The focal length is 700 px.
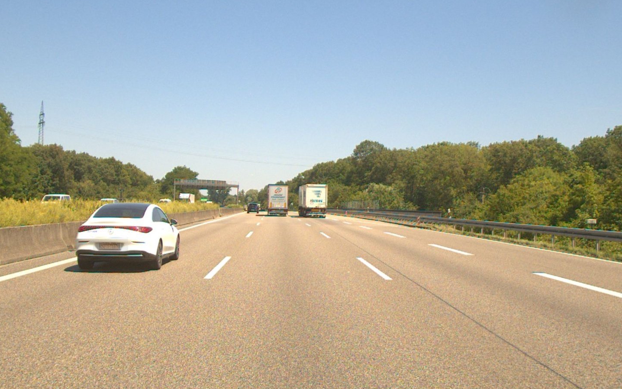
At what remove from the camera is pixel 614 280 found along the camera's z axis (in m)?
15.1

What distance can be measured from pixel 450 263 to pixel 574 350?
11540mm

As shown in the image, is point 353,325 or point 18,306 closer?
point 353,325

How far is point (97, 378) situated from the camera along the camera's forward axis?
607 cm

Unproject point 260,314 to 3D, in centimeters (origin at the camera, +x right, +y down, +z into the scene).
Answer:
(-70, 158, 966)

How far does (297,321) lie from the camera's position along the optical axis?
29.9 feet

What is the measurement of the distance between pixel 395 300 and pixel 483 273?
5.32 m

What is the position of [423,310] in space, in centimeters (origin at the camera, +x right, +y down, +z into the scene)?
(165, 162, 1022)

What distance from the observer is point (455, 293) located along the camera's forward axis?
12.4 meters

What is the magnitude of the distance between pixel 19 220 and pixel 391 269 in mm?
10258

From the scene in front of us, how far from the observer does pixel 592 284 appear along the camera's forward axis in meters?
14.0

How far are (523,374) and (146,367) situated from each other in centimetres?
349

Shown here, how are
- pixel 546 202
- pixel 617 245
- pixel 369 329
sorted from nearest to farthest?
1. pixel 369 329
2. pixel 617 245
3. pixel 546 202

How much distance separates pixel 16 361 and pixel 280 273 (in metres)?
9.01

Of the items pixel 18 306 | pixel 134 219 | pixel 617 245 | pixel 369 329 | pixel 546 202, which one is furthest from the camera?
pixel 546 202

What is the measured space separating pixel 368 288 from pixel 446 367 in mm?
6180

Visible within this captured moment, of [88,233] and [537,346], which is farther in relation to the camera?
[88,233]

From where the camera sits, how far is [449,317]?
9682 millimetres

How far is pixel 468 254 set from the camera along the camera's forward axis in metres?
22.0

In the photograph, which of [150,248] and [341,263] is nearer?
[150,248]

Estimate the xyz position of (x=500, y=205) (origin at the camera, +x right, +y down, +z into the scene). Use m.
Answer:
(11.24, 0.61, 41.57)

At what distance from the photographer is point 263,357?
6906 millimetres

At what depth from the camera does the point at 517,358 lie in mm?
7129
